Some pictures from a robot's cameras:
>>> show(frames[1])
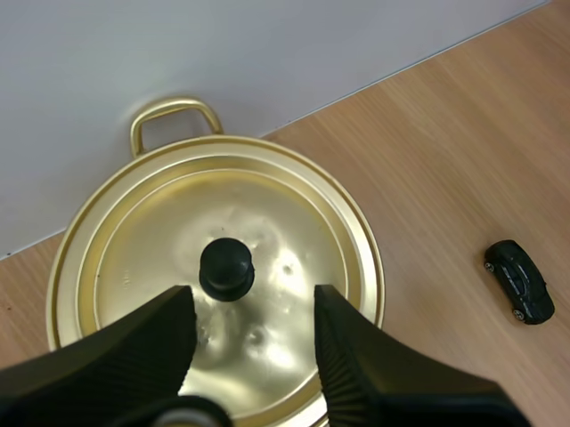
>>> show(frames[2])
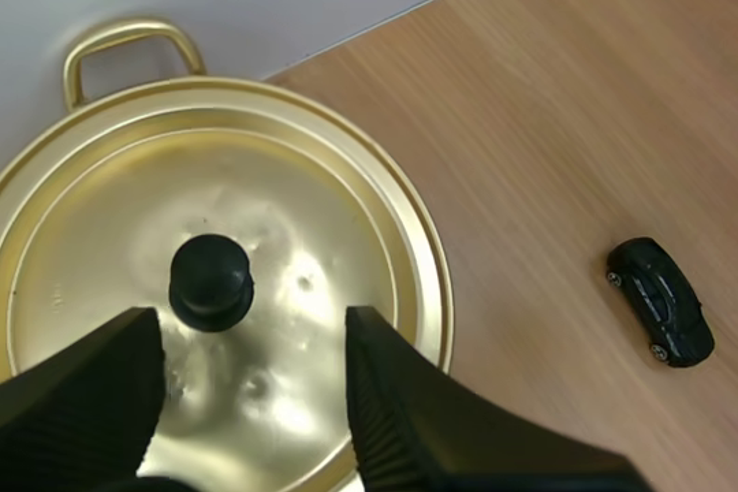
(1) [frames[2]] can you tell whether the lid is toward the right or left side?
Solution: left
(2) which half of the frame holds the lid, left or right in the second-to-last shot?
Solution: left
